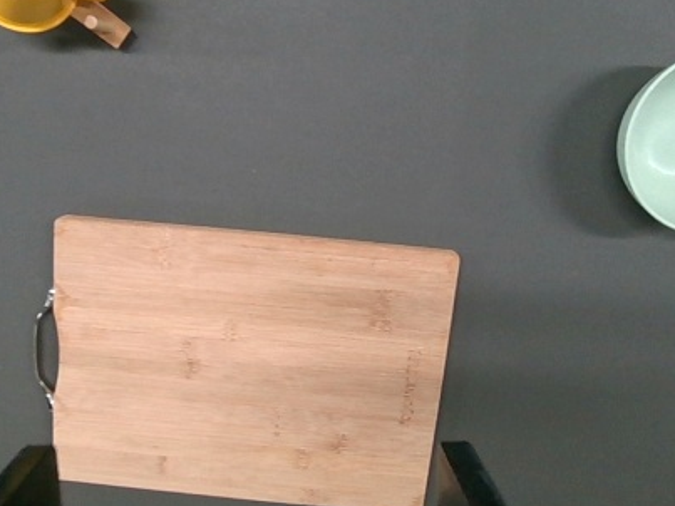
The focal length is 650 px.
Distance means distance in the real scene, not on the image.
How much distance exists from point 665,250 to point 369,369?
0.262 m

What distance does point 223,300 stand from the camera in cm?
53.2

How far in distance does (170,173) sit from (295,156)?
10.3cm

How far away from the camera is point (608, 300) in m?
0.557

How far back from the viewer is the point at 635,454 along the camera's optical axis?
58.8cm

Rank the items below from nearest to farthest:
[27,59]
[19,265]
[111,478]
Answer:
[27,59]
[19,265]
[111,478]

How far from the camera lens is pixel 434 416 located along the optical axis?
561 millimetres

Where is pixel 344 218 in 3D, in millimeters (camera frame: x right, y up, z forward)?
(5, 28, 532)

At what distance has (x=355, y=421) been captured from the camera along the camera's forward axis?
1.835 ft

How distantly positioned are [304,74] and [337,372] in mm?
245

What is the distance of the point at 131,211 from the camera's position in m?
0.523

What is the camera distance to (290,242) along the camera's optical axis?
0.524m

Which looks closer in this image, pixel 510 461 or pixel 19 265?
pixel 19 265

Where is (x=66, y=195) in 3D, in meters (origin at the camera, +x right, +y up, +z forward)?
(-0.223, 0.048, 0.518)

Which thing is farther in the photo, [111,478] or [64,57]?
[111,478]

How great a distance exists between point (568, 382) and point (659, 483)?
0.129 metres

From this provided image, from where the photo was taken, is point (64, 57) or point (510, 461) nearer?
point (64, 57)

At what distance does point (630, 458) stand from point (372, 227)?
12.16 inches

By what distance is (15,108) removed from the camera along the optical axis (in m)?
0.501

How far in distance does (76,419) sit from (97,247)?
15.7 centimetres

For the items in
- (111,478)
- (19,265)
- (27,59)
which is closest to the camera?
(27,59)

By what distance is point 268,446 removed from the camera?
562mm

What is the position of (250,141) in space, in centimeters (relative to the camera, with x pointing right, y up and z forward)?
(-7.0, 8.9, 51.6)
